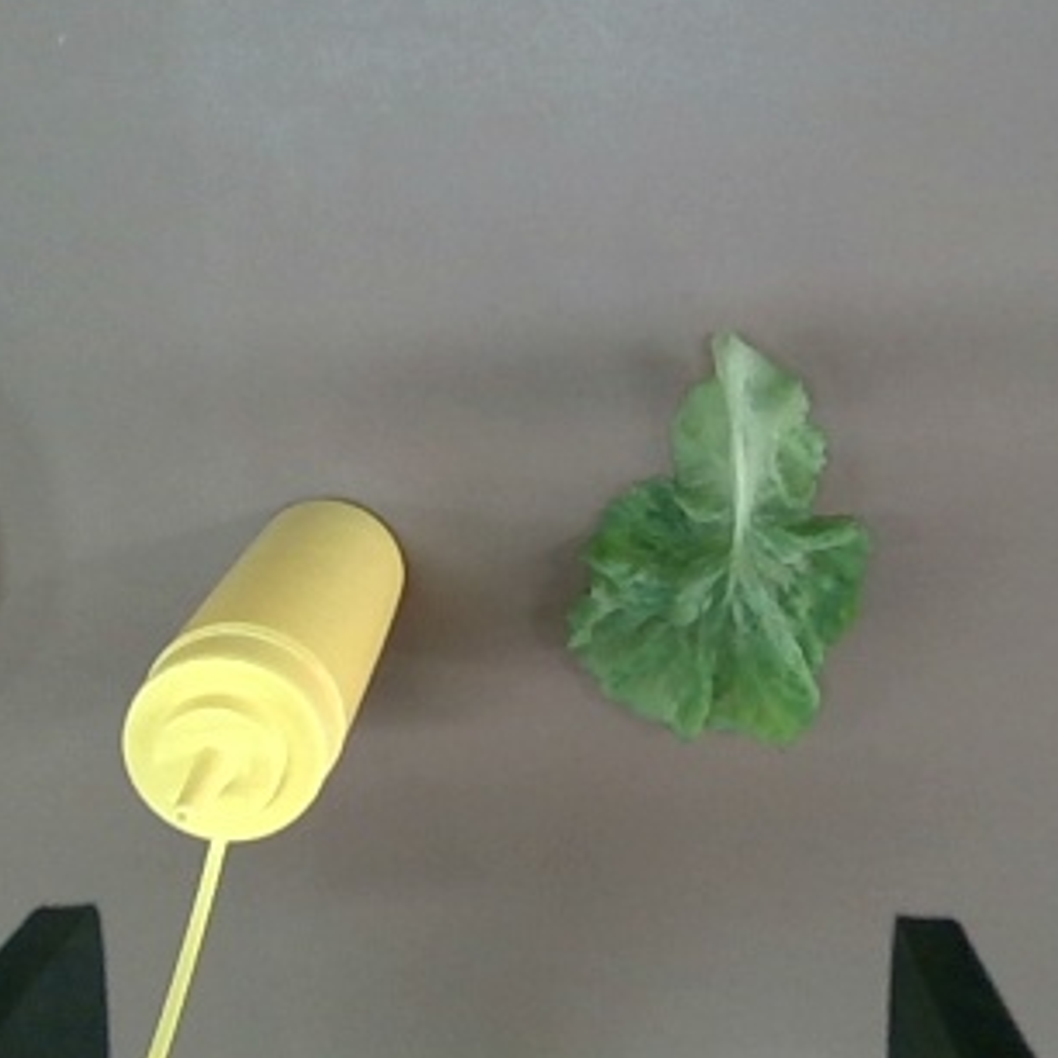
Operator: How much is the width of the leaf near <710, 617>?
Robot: about 11.0 centimetres
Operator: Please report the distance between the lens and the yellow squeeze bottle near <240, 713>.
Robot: about 38.8 centimetres
